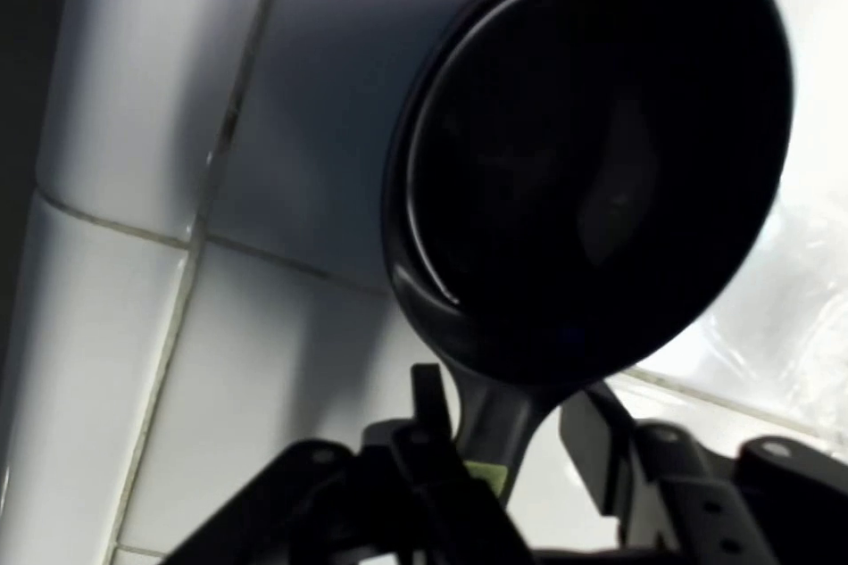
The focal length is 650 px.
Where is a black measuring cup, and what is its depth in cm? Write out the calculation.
Position in the image: (593, 132)
Endpoints: (386, 250), (748, 250)
Apparent span = 748 - 386 = 362 px
Actual span ≈ 7.8 cm
Distance = focal length · actual span / apparent span = 650 · 7.8 / 362 = 14.0 cm
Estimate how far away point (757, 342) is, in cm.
20.0
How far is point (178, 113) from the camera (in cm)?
15.1
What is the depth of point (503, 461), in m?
0.156
